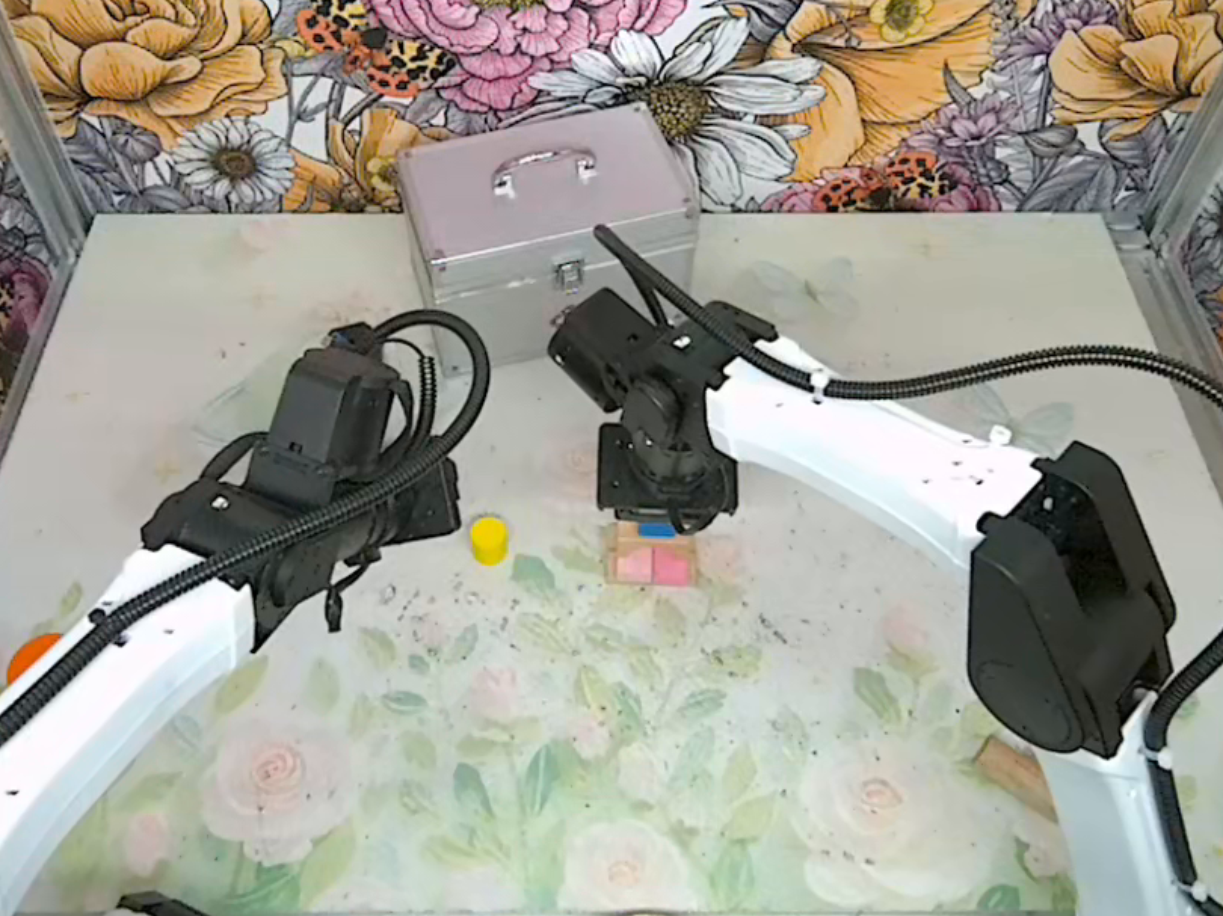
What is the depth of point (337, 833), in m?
0.836
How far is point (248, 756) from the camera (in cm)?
87.1
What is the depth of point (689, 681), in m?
0.914
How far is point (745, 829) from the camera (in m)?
0.847
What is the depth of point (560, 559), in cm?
98.0
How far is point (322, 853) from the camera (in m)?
0.828
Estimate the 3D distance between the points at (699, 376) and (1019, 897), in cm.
47.5
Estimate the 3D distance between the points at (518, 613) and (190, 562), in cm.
43.6
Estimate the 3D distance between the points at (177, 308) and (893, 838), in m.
0.805
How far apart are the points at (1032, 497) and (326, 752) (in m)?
0.571
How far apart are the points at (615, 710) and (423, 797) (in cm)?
15.9
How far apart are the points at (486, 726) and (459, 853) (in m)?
0.093
